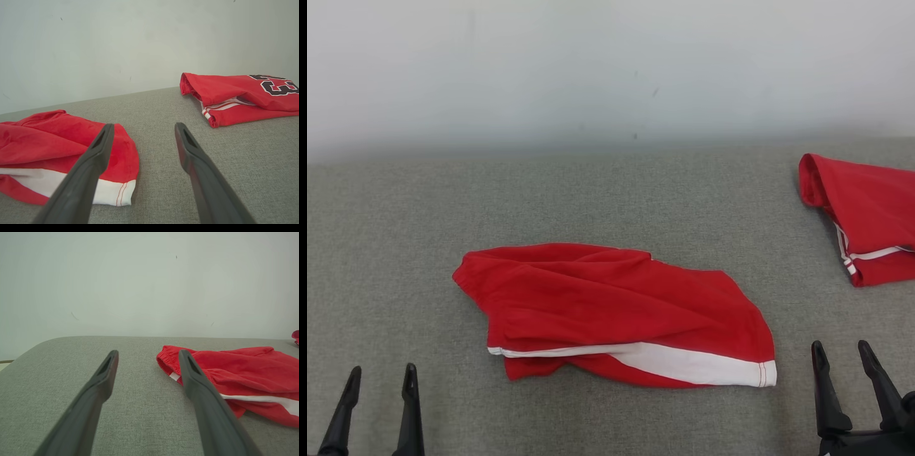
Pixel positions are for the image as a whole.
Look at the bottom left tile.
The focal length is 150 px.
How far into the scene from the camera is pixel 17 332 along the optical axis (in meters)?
0.597

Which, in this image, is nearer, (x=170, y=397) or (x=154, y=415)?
(x=154, y=415)

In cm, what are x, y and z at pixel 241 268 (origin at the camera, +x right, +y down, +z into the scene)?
(33.2, -27.7, 55.3)

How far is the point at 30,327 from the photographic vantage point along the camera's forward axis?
59.4 centimetres

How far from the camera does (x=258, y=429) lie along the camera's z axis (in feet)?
0.636

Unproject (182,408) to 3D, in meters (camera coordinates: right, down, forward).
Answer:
(0.049, 0.095, 0.219)

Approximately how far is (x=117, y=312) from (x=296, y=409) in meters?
0.559

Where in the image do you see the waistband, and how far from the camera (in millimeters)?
[165, 359], 258 millimeters

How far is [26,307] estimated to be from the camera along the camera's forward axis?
567 millimetres

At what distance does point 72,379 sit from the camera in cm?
26.8

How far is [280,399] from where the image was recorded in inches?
7.98

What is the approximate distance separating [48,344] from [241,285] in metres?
0.691

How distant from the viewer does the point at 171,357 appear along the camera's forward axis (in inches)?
10.35

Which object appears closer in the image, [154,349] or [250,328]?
[154,349]

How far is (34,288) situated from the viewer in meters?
0.546

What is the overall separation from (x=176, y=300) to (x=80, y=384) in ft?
1.529

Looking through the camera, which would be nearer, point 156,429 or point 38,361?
point 156,429

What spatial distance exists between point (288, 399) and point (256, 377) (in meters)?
0.063
